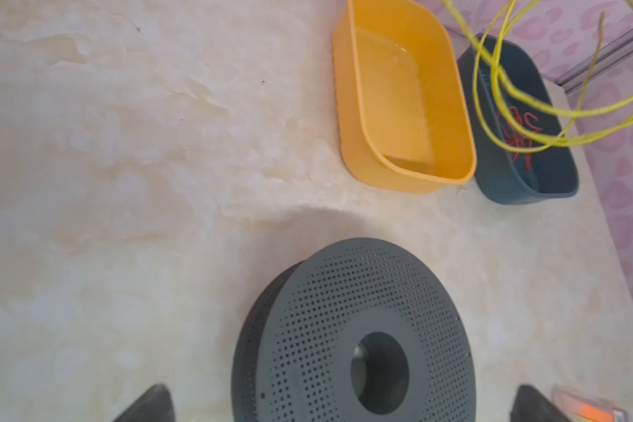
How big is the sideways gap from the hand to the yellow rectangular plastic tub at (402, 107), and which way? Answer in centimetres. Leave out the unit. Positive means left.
-9.2

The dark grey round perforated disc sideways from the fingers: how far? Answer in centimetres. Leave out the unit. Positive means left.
-0.3

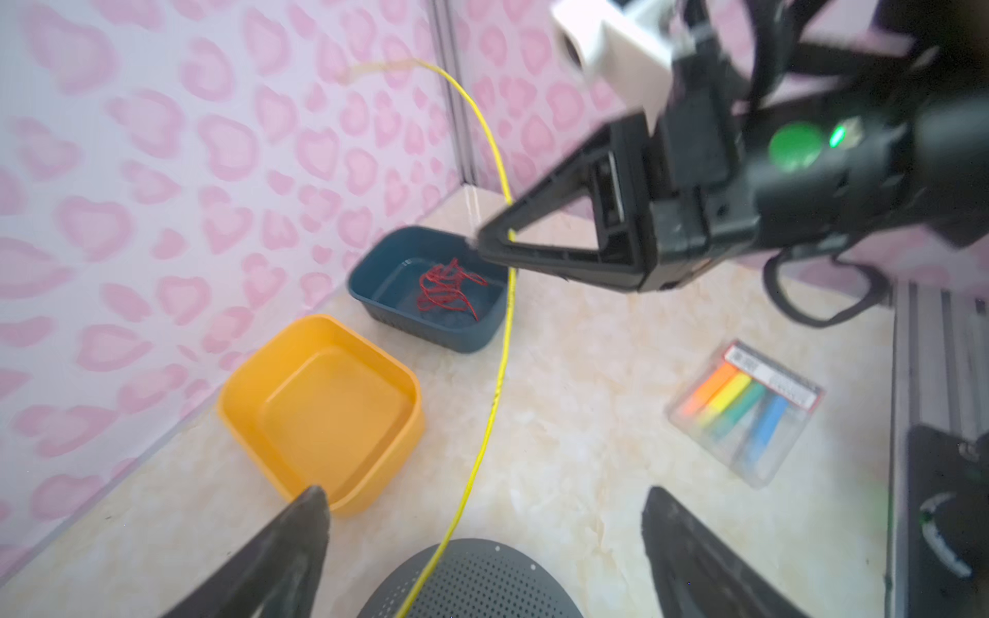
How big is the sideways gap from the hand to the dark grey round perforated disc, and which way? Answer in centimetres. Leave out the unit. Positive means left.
-0.5

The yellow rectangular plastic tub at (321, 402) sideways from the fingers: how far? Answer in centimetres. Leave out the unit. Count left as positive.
21.0

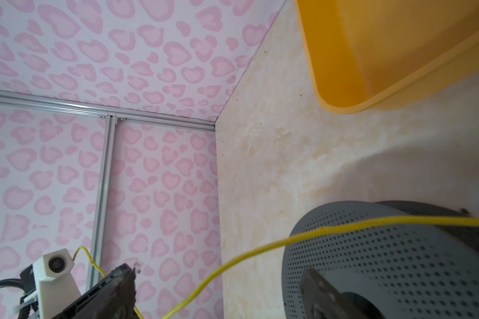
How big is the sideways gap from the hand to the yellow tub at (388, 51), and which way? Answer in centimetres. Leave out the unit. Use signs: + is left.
-18.1

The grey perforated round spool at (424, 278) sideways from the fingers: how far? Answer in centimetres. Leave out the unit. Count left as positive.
-13.0

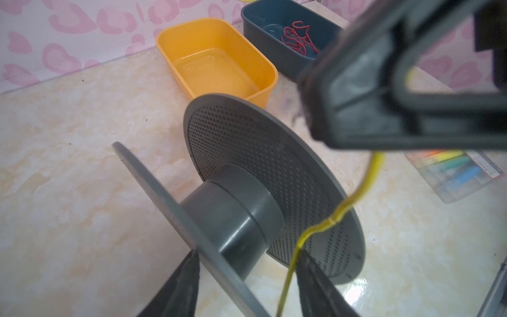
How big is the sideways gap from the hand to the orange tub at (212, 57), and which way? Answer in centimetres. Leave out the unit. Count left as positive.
7.8

